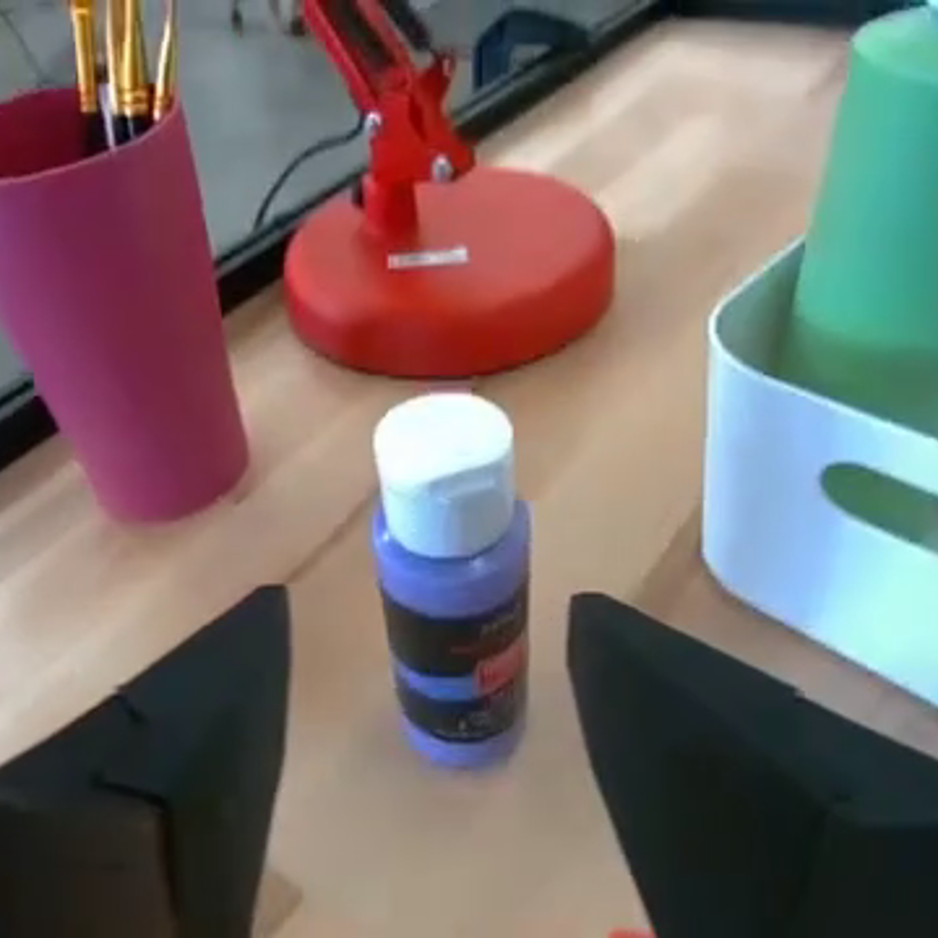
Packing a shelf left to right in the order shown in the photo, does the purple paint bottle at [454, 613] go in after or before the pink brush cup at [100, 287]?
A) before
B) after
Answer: B
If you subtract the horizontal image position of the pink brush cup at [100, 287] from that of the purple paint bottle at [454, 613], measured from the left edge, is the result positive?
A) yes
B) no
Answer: A
